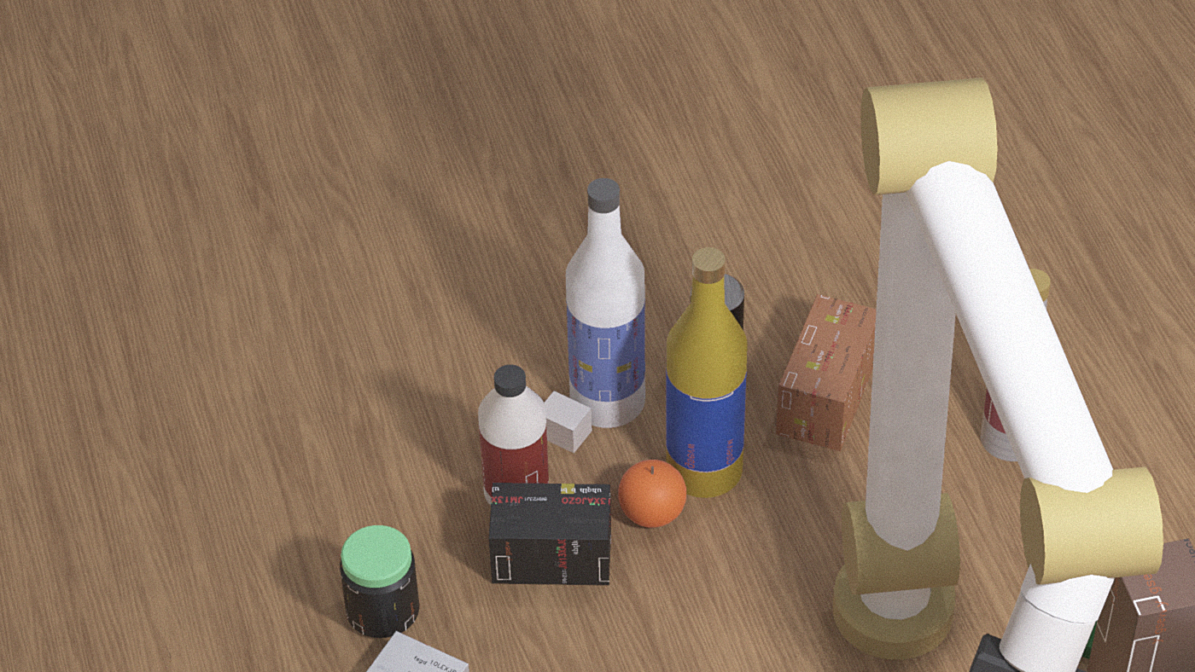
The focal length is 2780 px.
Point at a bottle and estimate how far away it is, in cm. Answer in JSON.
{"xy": [512, 432], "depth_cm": 262.7}
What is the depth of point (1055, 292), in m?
2.902
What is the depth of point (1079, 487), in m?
2.180
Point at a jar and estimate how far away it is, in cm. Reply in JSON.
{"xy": [379, 582], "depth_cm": 255.3}
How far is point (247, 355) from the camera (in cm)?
286.1
